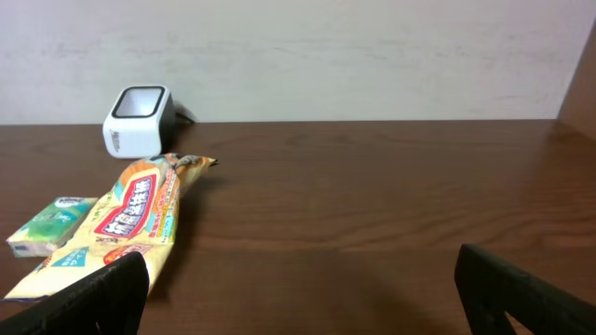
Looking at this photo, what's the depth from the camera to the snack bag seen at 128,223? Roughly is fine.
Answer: 12 inches.
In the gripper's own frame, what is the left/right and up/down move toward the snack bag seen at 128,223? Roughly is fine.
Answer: 7 inches left, then 4 inches down.
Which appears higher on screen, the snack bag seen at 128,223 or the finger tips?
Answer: The snack bag seen at 128,223.
